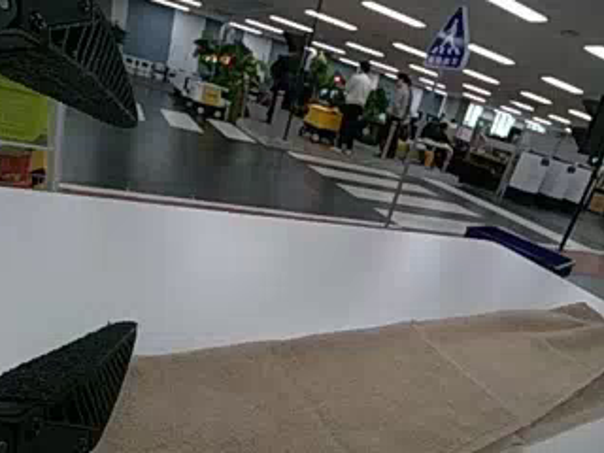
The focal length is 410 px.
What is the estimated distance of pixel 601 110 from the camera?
463.3 centimetres

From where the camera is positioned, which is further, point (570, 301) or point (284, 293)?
point (570, 301)

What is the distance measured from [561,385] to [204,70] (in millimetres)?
7428

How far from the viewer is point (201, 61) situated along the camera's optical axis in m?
6.954

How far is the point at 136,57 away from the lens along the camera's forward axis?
22.830 ft

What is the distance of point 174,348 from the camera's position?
1.200 feet

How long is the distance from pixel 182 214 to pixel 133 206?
7.8 centimetres

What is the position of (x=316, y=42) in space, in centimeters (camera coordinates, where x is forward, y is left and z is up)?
(685.4, -23.4, 310.1)

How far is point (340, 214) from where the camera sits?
13.573ft

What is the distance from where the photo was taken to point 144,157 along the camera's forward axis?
421.9 centimetres

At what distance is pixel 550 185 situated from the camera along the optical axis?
7033 mm

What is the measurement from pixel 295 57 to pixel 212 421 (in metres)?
7.023

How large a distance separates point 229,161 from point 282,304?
187.97 inches

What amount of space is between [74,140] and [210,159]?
58.15 inches

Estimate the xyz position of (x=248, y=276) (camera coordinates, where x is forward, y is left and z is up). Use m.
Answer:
(0.538, 0.071, -0.066)

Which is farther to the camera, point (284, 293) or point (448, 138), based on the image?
point (448, 138)

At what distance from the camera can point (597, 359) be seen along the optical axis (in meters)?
0.524

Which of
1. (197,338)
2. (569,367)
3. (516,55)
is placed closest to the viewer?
(197,338)

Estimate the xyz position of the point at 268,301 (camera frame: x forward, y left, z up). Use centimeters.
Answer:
(49.2, 4.0, -9.0)

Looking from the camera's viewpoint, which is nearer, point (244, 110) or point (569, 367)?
point (569, 367)

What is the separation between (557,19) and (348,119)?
308.5cm

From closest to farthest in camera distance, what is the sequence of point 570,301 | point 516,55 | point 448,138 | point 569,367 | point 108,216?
1. point 569,367
2. point 108,216
3. point 570,301
4. point 516,55
5. point 448,138

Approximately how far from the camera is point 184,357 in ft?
1.173
